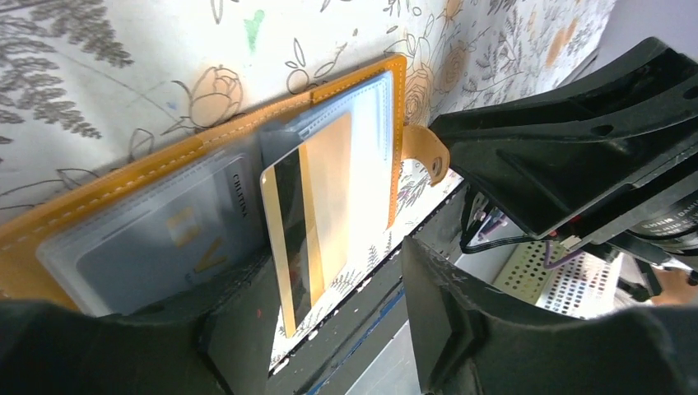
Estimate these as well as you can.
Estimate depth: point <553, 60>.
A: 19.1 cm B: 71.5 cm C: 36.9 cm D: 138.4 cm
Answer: C
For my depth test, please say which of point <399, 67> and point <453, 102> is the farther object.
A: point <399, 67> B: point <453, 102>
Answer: B
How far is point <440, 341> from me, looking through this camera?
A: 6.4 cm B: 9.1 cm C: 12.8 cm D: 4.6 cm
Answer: B
